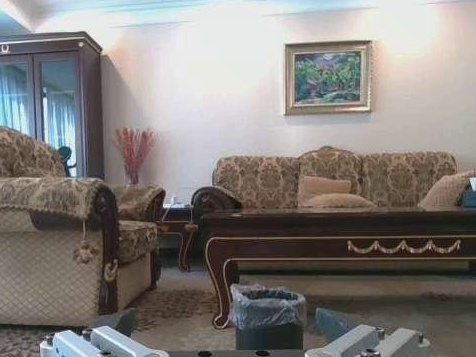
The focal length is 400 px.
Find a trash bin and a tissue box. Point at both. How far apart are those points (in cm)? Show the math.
Trash bin: at (268, 315), depth ≈ 117.5 cm
Tissue box: at (473, 198), depth ≈ 196.4 cm
Difference in the image plane ≈ 122.9 cm
Depth difference = 196.4 − 117.5 = 78.9 cm
Distance = √(difference in the image plane² + depth difference²) = √(122.9² + 78.9²) = 146.0 cm
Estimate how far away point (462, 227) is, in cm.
162.6
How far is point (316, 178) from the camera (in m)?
3.435
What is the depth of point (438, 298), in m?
2.196
